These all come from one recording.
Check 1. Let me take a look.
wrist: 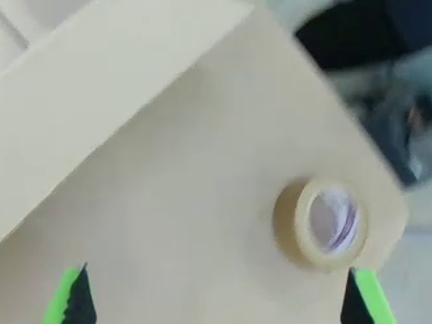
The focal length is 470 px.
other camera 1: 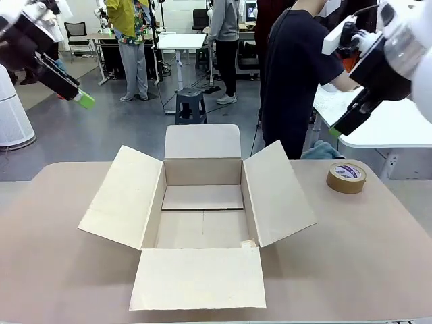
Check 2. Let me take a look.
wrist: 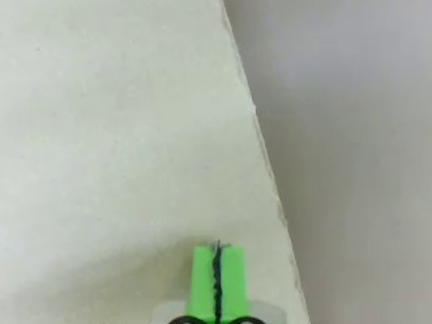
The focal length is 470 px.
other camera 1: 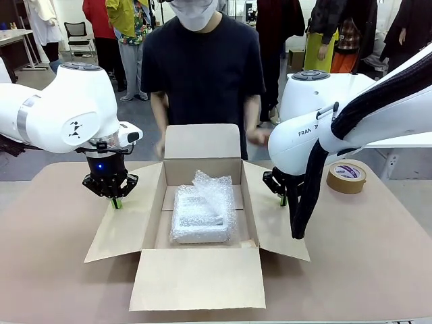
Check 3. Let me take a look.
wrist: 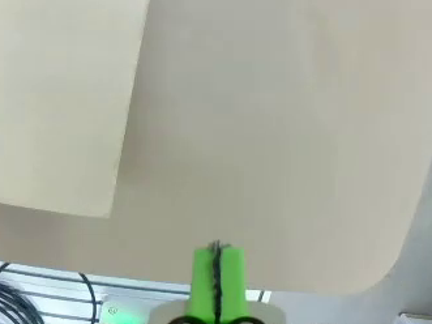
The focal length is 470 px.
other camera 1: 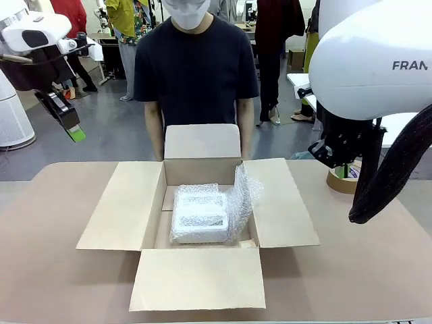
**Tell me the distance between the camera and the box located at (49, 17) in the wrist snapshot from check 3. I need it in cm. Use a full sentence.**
The camera is 25.1 centimetres from the box located at (49, 17) in the wrist snapshot from check 3.

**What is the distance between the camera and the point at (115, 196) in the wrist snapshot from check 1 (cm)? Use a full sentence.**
The camera is 48.8 centimetres from the point at (115, 196) in the wrist snapshot from check 1.

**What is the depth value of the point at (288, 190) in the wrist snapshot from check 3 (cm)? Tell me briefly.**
45.1 centimetres or so.

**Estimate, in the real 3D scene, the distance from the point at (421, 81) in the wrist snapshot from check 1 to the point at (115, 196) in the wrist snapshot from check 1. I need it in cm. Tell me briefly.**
Around 117.0 centimetres, point to point.

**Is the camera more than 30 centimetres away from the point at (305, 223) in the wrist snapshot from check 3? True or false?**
true

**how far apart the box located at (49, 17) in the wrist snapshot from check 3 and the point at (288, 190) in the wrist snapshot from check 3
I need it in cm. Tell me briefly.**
About 28.1 centimetres apart.

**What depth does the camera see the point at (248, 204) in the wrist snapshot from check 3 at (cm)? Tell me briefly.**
Roughly 44.4 centimetres from the viewpoint.

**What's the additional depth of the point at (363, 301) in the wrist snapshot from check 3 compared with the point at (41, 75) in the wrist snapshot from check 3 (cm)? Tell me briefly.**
It's 161.3 centimetres farther away.

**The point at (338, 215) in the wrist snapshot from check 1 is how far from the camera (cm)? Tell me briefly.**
58.1 centimetres or so.

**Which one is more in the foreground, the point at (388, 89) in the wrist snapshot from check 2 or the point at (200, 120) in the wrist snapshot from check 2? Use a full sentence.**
The point at (200, 120) in the wrist snapshot from check 2 is closer.

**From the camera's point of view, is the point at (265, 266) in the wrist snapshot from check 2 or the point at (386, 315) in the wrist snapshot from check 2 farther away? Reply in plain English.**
The point at (386, 315) in the wrist snapshot from check 2, I'd say.

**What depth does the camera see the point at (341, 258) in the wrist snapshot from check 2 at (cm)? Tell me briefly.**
Looks like 23.6 centimetres.

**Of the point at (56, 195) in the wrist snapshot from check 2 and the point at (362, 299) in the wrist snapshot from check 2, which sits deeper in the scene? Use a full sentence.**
The point at (362, 299) in the wrist snapshot from check 2 is the farther one.

